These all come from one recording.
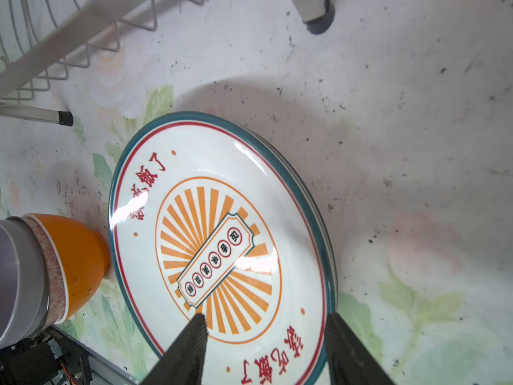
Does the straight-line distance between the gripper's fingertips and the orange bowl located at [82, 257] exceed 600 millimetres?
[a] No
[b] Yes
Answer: a
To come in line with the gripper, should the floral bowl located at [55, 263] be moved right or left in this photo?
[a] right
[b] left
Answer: a
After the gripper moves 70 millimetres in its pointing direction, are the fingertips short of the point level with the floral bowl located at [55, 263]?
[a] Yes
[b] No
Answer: a
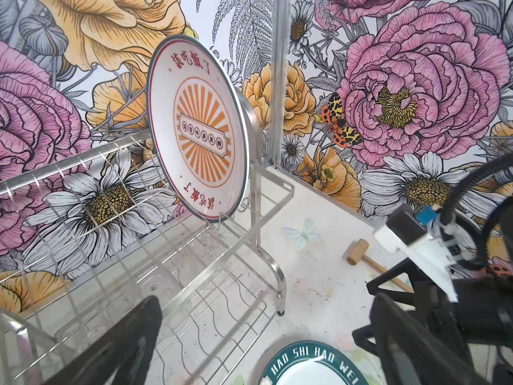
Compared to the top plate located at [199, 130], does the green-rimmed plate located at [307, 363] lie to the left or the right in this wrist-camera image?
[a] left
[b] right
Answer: b
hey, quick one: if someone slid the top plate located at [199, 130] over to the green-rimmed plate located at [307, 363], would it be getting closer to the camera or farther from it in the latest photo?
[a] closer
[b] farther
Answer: b
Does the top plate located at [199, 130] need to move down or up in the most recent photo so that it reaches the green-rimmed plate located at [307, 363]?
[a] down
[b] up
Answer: a
